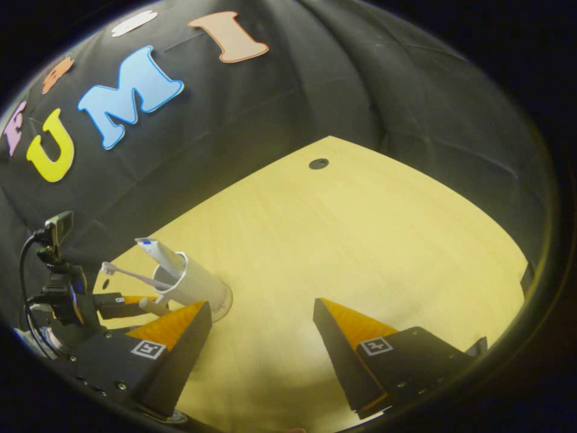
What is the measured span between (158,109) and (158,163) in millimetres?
199

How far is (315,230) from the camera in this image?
316mm

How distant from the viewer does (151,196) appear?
538 mm

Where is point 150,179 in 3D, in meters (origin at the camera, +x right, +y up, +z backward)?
(-0.446, 0.145, -0.506)

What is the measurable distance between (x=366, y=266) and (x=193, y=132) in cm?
56.9

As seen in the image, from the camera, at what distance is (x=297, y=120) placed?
1.831 ft

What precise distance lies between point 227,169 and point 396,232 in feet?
1.68

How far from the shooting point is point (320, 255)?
0.28m

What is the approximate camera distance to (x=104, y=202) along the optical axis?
472mm

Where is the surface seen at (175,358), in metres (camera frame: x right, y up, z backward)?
(-0.053, -0.082, -0.059)

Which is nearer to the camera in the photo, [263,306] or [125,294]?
[263,306]

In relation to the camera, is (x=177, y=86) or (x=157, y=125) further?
(x=157, y=125)

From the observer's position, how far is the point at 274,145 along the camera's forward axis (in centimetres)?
58.0

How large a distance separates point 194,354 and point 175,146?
1.950 feet

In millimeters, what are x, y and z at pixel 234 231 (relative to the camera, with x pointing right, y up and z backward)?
(-116, -36, -400)

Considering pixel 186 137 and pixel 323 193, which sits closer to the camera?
pixel 323 193

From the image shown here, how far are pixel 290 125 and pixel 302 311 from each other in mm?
578

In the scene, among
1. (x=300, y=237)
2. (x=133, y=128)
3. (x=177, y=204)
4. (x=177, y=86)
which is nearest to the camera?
(x=300, y=237)

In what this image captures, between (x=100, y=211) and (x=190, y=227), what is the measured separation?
0.45 m

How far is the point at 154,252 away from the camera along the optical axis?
0.585 feet

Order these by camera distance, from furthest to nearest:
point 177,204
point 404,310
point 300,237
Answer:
point 177,204
point 300,237
point 404,310

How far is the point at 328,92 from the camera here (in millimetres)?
502

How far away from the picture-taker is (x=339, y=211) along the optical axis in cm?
32.8
